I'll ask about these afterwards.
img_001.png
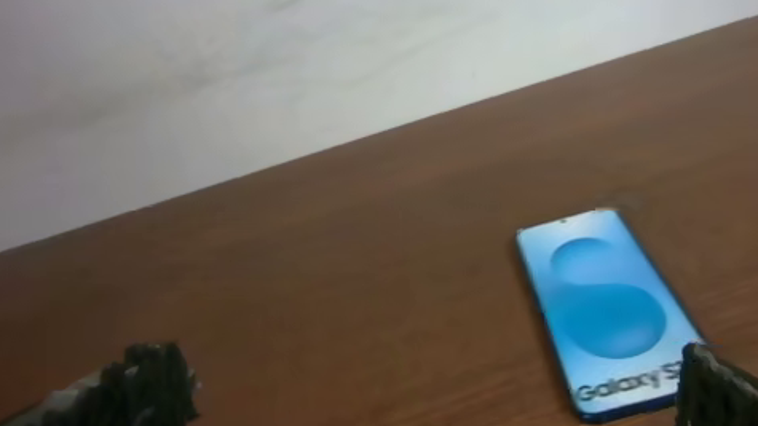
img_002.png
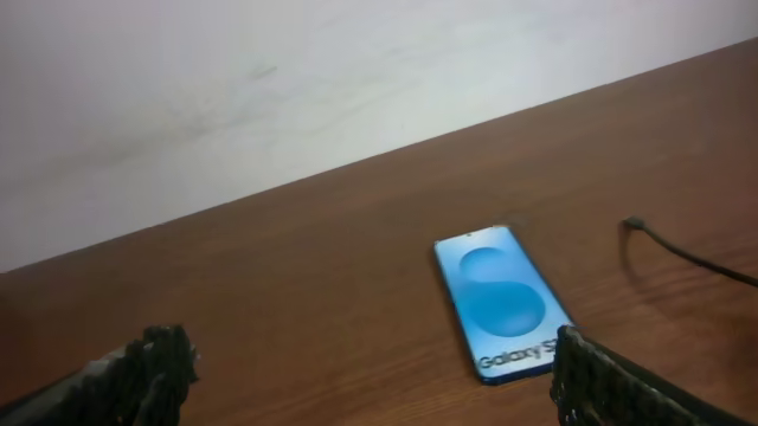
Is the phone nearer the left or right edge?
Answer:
Right.
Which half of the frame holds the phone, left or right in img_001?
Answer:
Right.
